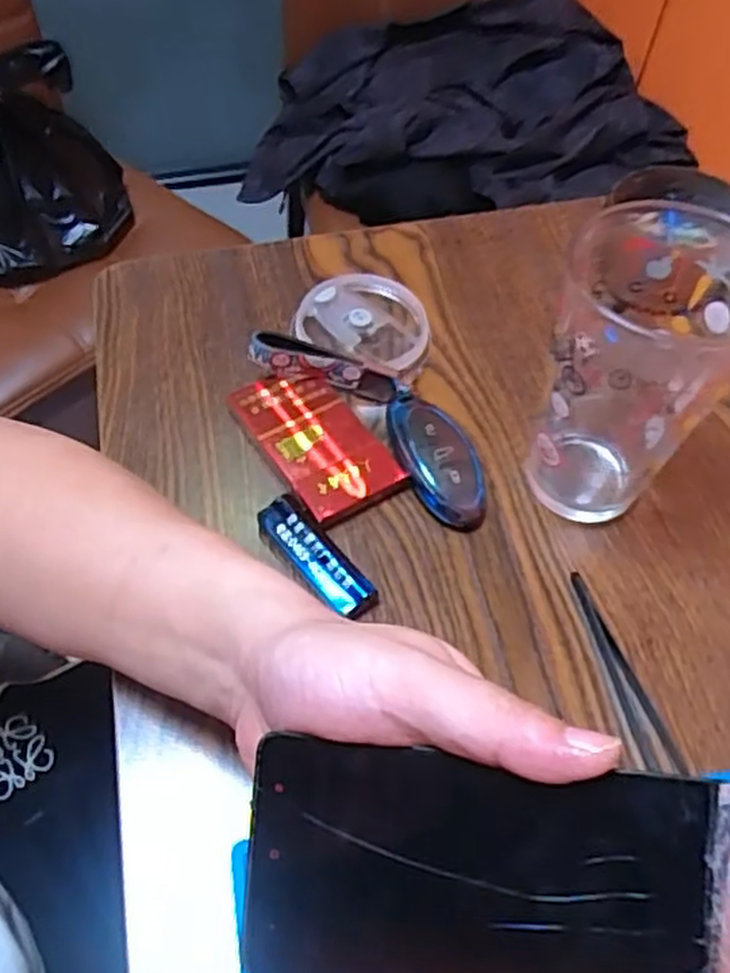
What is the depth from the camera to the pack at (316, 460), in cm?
45.2
